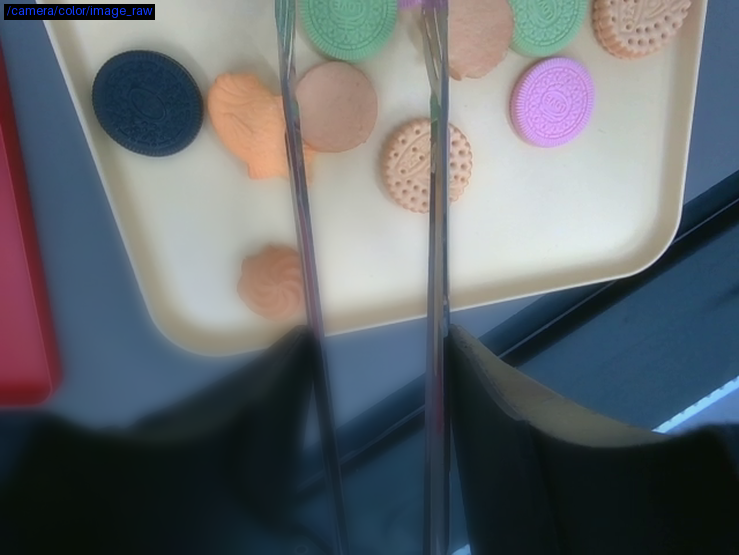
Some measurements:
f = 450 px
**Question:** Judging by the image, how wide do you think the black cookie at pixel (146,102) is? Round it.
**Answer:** 5 cm.

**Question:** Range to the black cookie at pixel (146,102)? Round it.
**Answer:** 20 cm.

